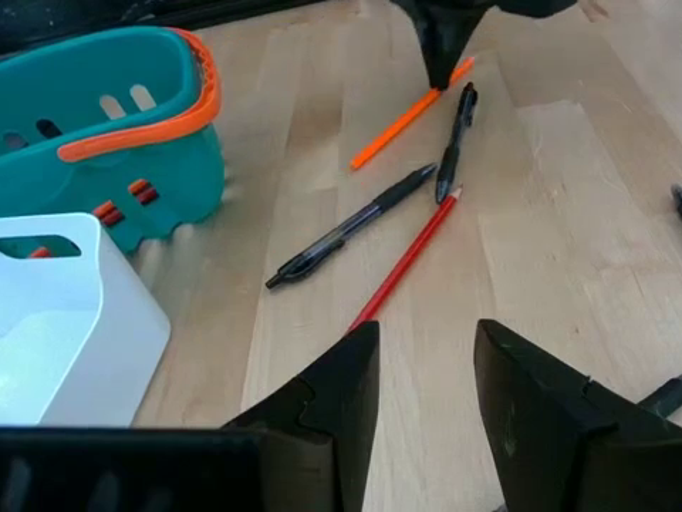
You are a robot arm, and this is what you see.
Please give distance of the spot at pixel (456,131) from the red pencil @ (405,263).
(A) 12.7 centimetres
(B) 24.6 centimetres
(A) 12.7 centimetres
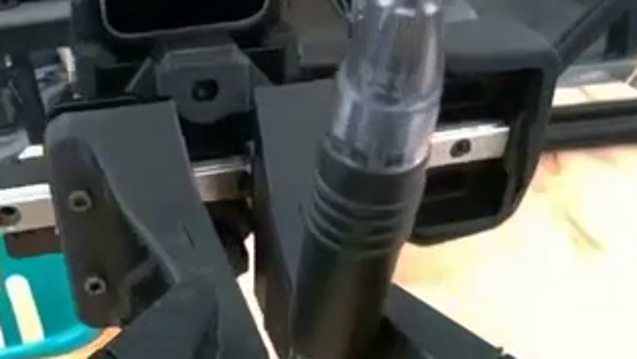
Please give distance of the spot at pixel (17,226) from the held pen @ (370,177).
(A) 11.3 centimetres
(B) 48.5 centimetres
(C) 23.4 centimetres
(A) 11.3 centimetres
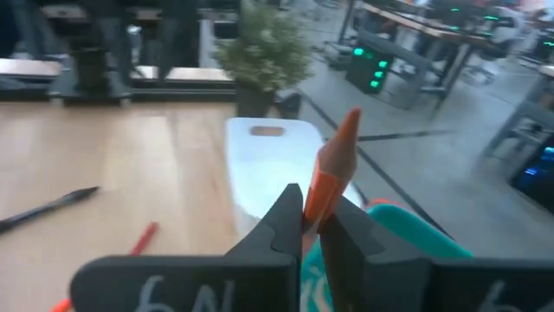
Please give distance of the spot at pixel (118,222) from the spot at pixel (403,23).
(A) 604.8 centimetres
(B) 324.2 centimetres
(B) 324.2 centimetres
